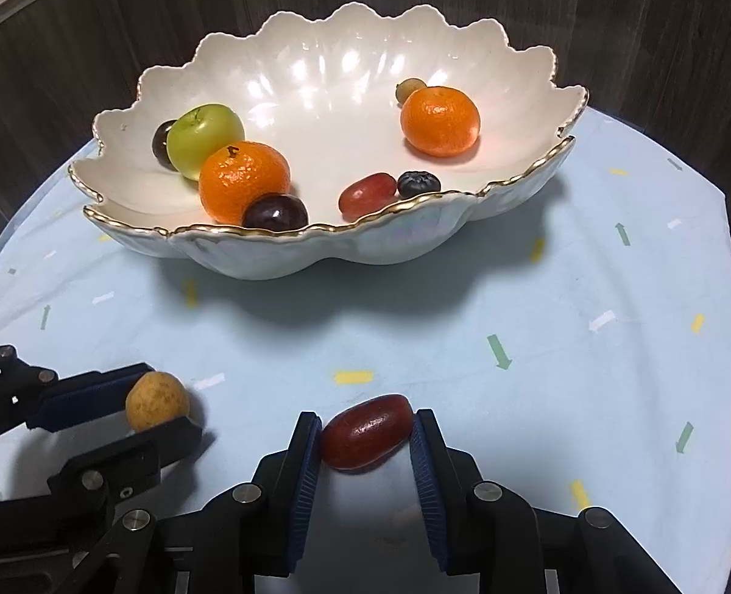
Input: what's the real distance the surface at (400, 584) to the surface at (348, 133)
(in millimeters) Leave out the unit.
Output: 245
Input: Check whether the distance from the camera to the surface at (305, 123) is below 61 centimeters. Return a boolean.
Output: True
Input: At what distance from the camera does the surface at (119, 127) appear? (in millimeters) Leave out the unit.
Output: 191
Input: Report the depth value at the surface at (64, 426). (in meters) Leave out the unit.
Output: 0.103
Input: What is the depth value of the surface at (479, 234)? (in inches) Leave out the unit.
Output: 7.0
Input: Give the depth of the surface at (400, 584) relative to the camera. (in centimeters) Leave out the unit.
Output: 9.5
